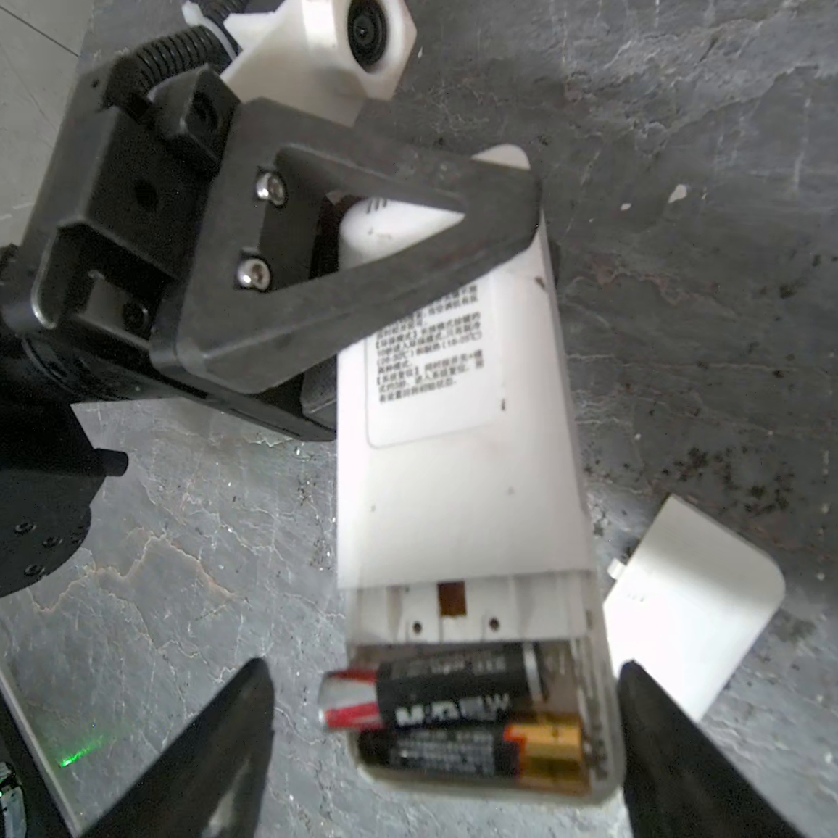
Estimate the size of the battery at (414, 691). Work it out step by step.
Real size ~ 4.1 cm
Endpoints: (317, 702), (543, 677)
Size in pixels = sqrt((543 - 317)**2 + (702 - 677)**2) = 227 px
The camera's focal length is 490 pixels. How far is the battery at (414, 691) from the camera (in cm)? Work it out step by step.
Depth = focal length * real size / size in pixels = 490 * 4.1 / 227 = 8.9 cm
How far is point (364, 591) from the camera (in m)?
0.10
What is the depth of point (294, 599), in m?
0.23
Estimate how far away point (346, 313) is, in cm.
10.4
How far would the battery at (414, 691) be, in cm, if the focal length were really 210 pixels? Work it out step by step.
Depth = focal length * real size / size in pixels = 210 * 4.1 / 227 = 3.8 cm
